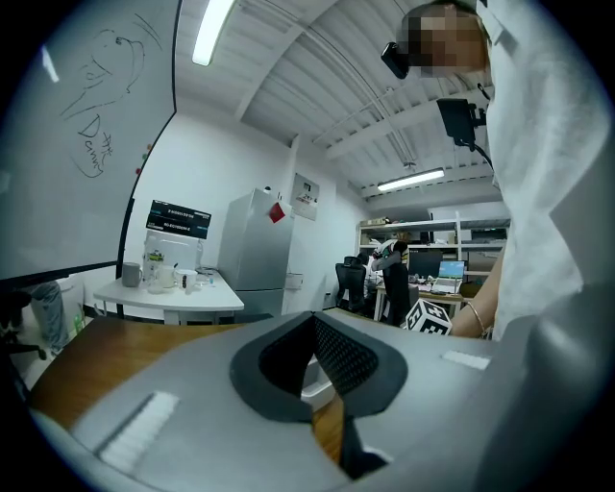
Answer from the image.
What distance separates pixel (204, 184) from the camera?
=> 4.4ft
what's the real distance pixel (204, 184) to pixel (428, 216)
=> 16.1ft
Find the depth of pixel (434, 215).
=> 11.7ft
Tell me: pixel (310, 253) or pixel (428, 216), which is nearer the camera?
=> Pixel (310, 253)
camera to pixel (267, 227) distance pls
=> 4.1ft
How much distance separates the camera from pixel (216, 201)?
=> 4.8ft
